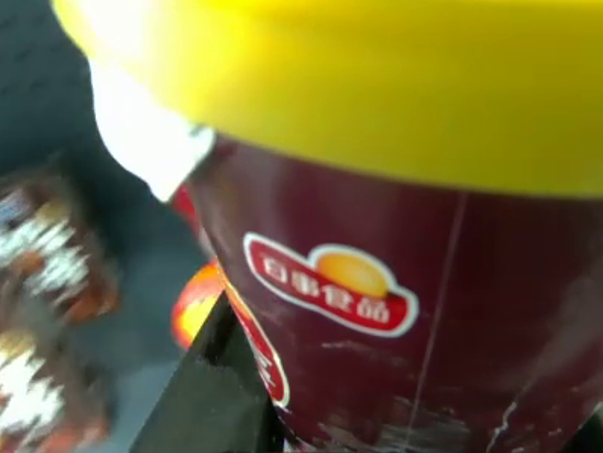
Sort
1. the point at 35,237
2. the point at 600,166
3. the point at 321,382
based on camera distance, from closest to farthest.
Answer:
the point at 600,166, the point at 321,382, the point at 35,237

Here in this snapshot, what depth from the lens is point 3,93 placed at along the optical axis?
1.456 feet

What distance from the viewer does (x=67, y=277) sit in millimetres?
452

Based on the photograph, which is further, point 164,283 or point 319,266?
point 164,283

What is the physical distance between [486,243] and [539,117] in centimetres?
1.2

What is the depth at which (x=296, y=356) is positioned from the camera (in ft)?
0.204

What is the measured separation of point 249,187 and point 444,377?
0.103ft

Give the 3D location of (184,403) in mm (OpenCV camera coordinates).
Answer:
(-18, 28, 81)

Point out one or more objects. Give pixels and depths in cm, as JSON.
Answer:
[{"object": "yellow lid", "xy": [454, 53], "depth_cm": 3.3}]

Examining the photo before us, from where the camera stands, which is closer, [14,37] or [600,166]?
[600,166]

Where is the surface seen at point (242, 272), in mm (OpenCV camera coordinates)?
(-6, 5, 56)

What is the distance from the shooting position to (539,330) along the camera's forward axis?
0.048 meters

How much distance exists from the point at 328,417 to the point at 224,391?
0.021 metres

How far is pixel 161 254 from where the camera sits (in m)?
0.542

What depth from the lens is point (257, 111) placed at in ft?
0.130

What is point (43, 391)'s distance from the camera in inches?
13.37

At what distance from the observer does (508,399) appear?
58mm

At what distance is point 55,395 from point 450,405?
347mm
